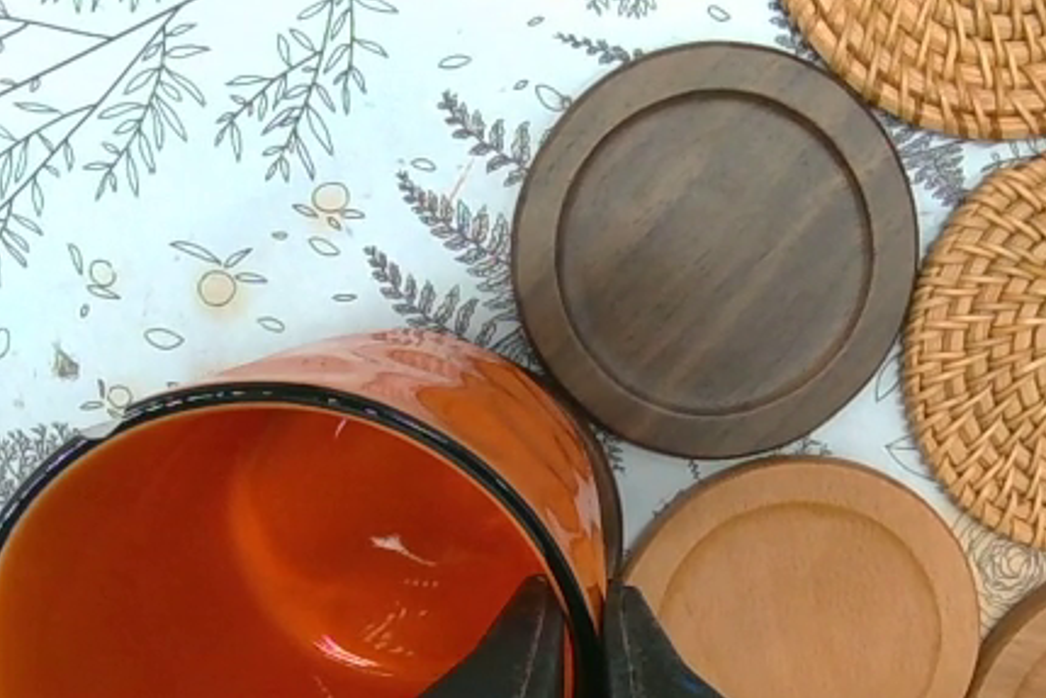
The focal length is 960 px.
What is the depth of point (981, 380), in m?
0.22
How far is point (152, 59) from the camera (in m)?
0.21
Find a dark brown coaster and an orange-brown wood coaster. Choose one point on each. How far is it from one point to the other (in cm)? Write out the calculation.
Dark brown coaster: at (713, 254), depth: about 21.1 cm
Orange-brown wood coaster: at (983, 15), depth: about 19.9 cm
Offset across the image: about 7.3 cm
Depth offset = 21.1 - 19.9 = 1.2 cm
Straight-line distance = sqrt(offset across the image^2 + depth offset^2) = sqrt(7.3^2 + 1.2^2) = 7.4 cm
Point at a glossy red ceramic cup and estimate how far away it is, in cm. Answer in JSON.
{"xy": [242, 570], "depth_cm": 18.8}
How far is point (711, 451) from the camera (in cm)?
22.0
